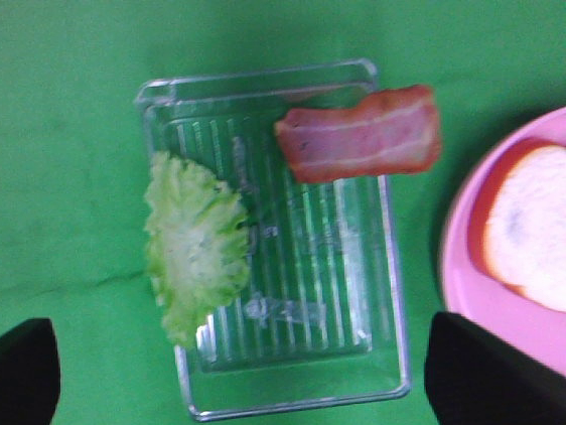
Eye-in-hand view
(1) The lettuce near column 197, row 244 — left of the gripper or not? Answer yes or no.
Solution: Yes.
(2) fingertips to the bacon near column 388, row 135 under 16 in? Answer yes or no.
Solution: Yes.
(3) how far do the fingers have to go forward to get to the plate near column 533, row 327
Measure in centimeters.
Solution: Approx. 18.6 cm.
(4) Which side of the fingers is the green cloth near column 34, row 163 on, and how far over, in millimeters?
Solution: Left by 129 mm.
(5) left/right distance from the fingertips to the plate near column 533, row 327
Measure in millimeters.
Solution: Right by 200 mm.
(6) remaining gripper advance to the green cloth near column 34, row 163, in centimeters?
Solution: Approx. 21.1 cm.
